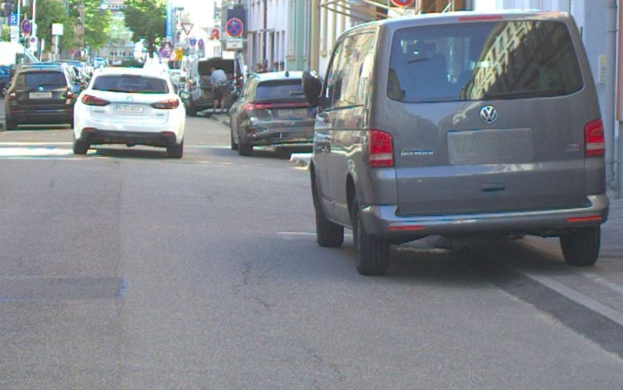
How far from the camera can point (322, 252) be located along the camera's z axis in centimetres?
2111

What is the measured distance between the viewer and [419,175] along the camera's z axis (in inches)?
723

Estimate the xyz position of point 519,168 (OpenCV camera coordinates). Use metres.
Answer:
(1.53, -0.19, 18.46)

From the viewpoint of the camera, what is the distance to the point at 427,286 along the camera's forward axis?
1843cm

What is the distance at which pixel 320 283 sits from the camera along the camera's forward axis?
18433 millimetres

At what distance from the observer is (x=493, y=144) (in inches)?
726

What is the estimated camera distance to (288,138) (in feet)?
144

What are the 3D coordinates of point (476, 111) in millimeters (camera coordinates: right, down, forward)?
(1209, -609, 18421)

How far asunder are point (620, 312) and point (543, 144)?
2687mm

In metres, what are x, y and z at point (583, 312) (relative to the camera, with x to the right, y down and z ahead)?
(1.79, 0.76, 16.67)

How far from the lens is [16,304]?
16.4m

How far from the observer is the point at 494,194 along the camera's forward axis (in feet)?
60.4

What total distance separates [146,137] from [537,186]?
2219 centimetres

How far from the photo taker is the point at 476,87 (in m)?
18.5
